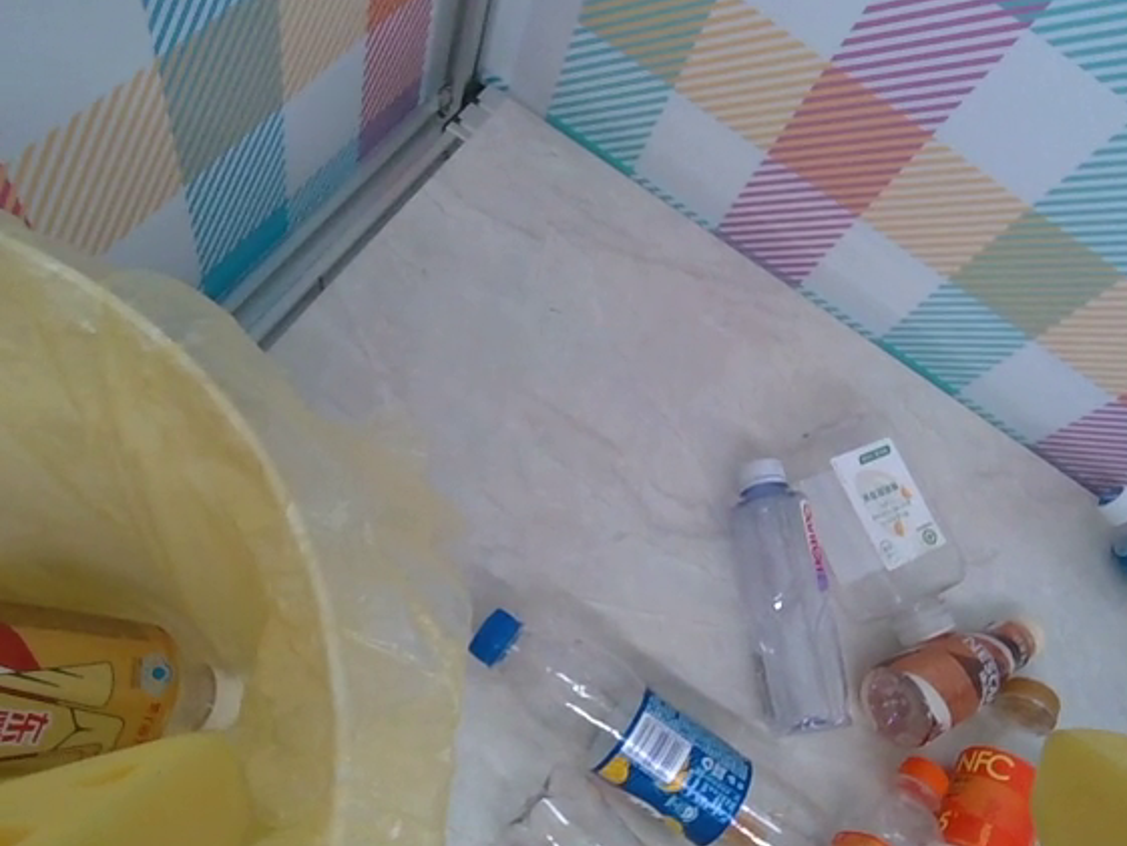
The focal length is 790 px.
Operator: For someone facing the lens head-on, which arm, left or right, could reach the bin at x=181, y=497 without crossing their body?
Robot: Right
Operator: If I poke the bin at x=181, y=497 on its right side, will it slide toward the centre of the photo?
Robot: No
